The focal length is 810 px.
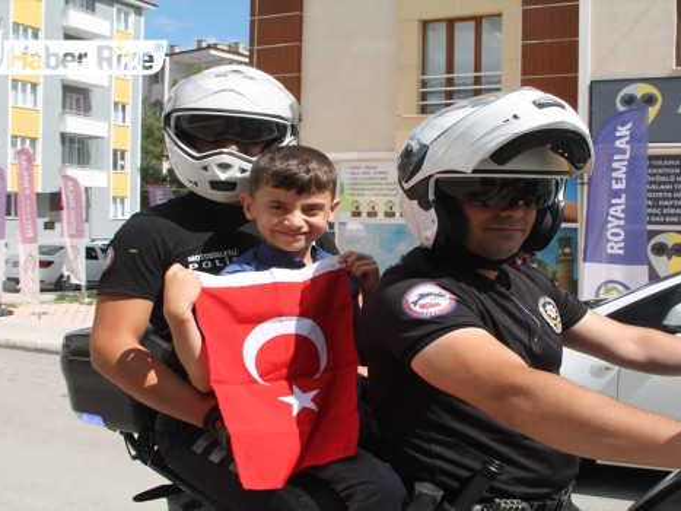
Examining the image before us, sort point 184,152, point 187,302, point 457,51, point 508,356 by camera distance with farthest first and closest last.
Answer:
point 457,51, point 184,152, point 187,302, point 508,356

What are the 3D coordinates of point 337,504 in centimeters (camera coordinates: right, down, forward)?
(-1, 61, 198)

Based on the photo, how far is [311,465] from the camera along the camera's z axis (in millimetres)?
2024

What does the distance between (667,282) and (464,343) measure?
375 centimetres

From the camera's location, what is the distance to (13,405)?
26.8ft

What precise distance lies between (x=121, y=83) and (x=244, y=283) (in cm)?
4998

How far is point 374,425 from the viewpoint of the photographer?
217 centimetres

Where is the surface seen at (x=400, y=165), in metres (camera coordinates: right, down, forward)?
(0.15, -0.22, 1.97)

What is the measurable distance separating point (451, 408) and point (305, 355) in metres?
0.46

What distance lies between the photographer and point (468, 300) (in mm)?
1829

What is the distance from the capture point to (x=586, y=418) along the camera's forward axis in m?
1.51

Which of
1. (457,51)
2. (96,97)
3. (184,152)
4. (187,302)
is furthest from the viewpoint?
(96,97)

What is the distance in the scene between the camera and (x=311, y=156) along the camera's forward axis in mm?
2271

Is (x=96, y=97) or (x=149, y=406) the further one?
(x=96, y=97)

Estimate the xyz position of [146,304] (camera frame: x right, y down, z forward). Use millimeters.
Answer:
(-533, 135, 2252)

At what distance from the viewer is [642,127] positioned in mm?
9565

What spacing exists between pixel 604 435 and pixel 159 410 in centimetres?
125

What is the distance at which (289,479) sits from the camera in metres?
2.04

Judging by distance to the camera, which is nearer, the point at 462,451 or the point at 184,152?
the point at 462,451

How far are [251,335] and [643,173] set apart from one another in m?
8.49

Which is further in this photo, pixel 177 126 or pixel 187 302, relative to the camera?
pixel 177 126

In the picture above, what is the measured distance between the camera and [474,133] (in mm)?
1770

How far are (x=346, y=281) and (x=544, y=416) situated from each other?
802mm
